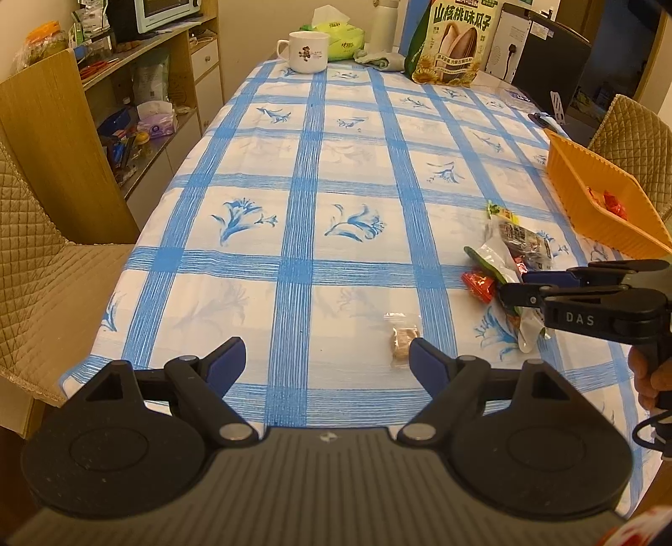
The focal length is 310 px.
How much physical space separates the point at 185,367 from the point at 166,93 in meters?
1.27

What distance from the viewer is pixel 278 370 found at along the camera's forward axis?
0.695 feet

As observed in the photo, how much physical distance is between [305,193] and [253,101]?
0.26 m

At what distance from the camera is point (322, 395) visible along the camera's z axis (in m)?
0.20

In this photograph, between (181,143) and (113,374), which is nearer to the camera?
(113,374)

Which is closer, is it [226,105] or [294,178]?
[294,178]

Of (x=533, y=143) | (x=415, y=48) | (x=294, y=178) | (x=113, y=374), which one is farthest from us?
(x=415, y=48)

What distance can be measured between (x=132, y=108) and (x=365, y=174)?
1039mm

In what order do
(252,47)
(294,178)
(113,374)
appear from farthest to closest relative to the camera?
(252,47), (294,178), (113,374)

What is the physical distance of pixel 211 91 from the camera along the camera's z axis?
1194mm

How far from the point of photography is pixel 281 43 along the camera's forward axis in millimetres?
514

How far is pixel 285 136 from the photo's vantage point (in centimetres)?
39.5

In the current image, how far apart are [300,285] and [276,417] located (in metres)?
0.11

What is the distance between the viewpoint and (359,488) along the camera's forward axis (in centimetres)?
4.4

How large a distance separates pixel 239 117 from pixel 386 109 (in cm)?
24.0

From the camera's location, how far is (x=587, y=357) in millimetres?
227

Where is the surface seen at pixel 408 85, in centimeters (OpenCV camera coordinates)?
(17.0, -37.9, 56.7)

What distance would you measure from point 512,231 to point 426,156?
163 millimetres

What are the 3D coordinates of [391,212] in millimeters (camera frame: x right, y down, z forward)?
(66, -54, 317)

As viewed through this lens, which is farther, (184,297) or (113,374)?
(184,297)

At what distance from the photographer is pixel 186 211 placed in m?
0.30

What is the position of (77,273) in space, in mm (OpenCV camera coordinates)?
(-620, 19, 596)

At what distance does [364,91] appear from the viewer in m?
0.52
